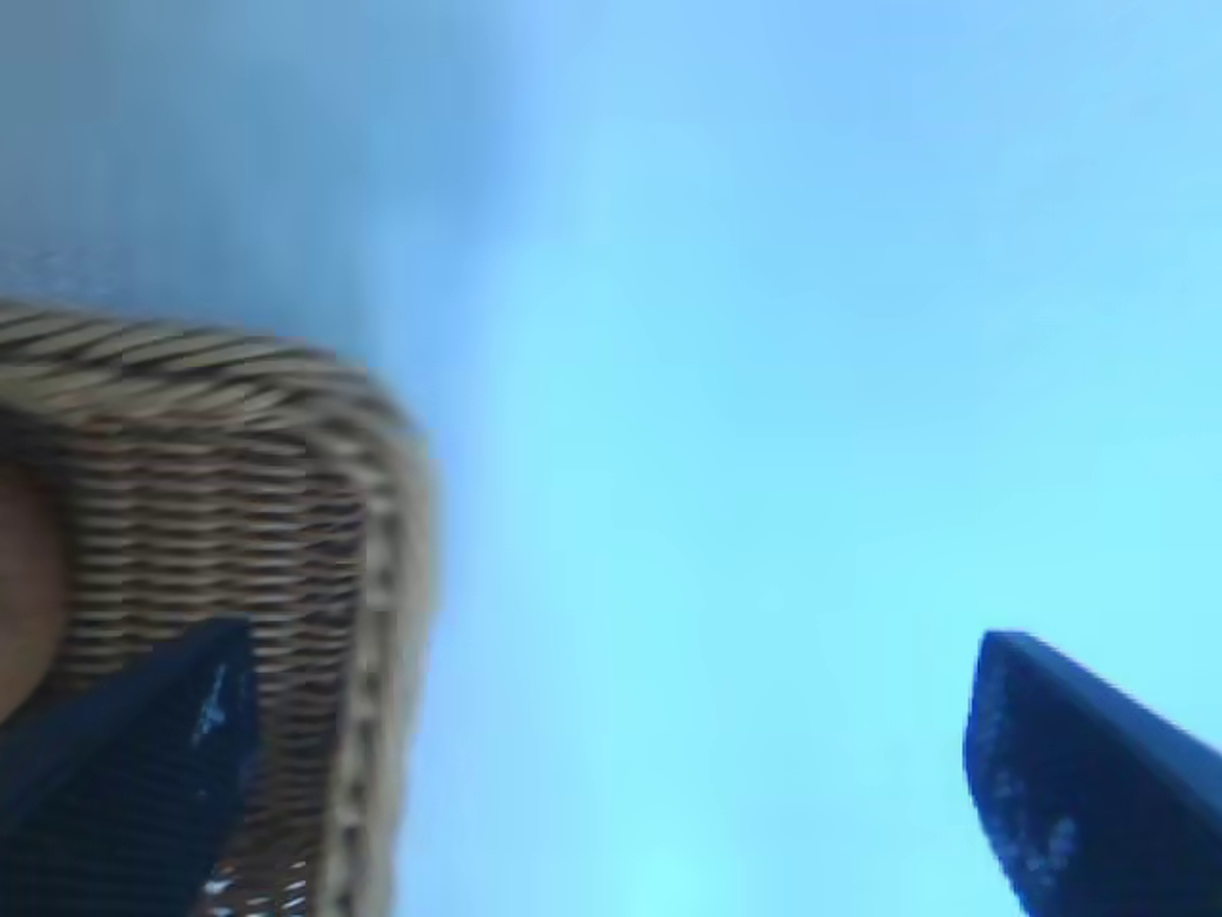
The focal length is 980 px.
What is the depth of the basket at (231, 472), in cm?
26.8
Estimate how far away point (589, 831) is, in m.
0.295
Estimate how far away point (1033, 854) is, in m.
0.107
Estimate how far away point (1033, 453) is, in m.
0.281
